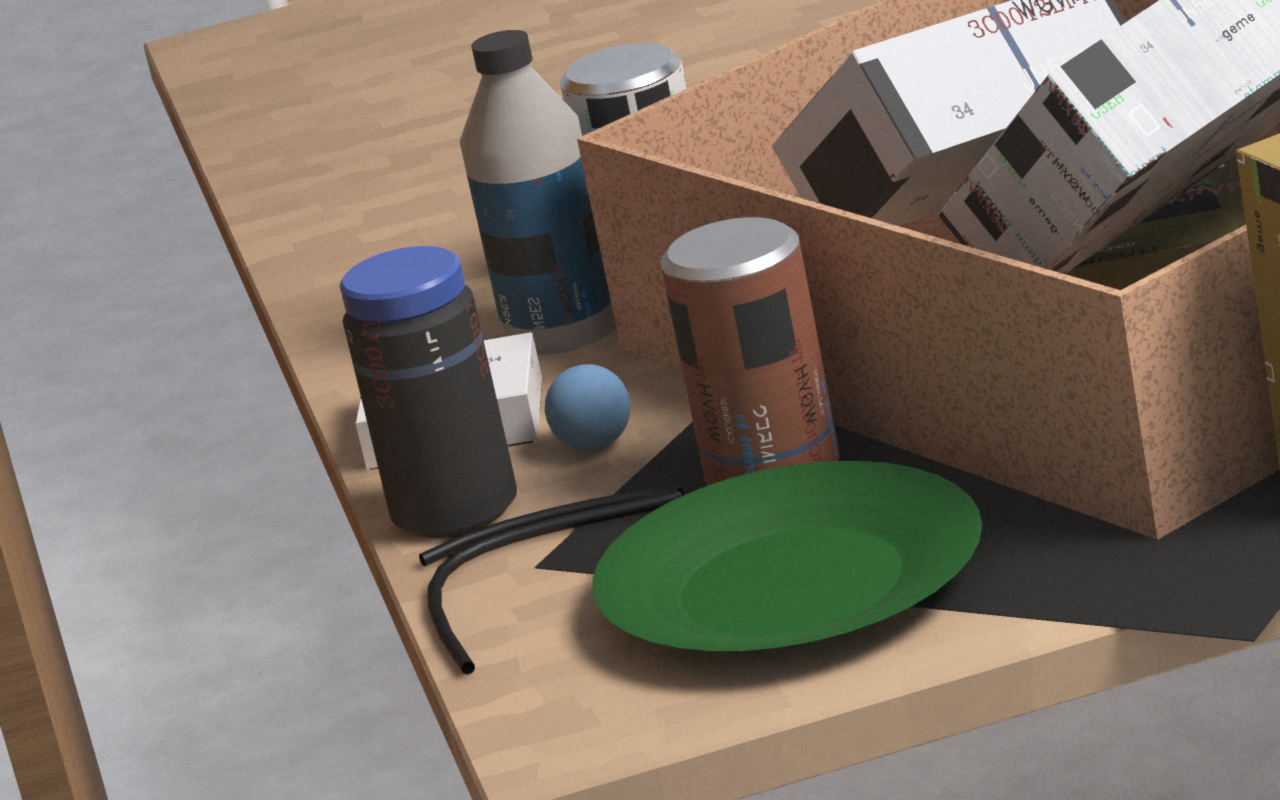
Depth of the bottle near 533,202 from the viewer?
2.04 m

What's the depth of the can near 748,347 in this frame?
1.83 m

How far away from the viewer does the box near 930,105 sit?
1.95 m

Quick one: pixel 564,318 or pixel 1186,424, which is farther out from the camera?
pixel 564,318

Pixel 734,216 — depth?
1.92 m

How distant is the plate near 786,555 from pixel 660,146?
0.32 m

